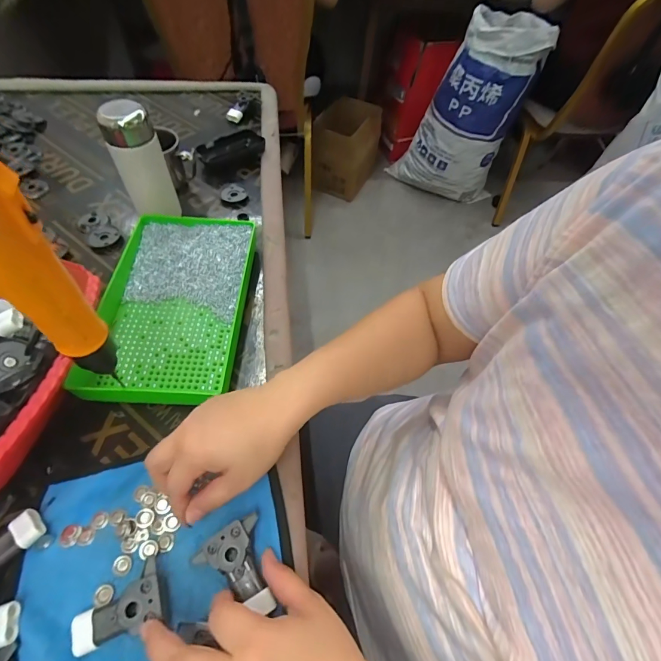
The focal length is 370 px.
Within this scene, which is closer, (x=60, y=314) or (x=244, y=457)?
(x=60, y=314)

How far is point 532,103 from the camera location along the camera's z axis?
58.02 inches

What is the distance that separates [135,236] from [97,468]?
0.911 feet

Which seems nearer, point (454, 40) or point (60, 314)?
point (60, 314)

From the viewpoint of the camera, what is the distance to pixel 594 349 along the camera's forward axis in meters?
0.201

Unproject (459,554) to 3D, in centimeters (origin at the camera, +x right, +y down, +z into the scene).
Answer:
(9.5, 16.6, 27.0)

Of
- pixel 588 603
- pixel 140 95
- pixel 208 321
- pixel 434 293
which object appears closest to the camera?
pixel 588 603

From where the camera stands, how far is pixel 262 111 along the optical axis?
68.1 cm

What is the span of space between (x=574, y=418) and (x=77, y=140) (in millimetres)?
794

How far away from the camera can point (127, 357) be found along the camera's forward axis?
0.385 metres

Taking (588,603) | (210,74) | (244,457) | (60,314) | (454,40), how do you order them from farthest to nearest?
1. (454,40)
2. (210,74)
3. (244,457)
4. (60,314)
5. (588,603)

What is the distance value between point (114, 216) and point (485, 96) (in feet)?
4.971

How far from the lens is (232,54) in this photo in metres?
1.028

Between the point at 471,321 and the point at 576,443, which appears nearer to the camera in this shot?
the point at 576,443

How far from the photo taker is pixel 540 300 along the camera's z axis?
0.775ft

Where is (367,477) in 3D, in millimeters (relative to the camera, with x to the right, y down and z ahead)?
(41, 162, 405)

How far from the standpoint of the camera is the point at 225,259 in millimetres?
449

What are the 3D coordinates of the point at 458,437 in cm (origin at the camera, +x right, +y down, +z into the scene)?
(9.8, 8.2, 28.0)

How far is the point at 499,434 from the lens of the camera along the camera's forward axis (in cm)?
24.1

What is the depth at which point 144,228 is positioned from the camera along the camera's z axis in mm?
467

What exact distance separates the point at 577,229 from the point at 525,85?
160.4 centimetres

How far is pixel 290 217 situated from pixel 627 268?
1.563m

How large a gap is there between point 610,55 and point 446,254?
0.809 meters
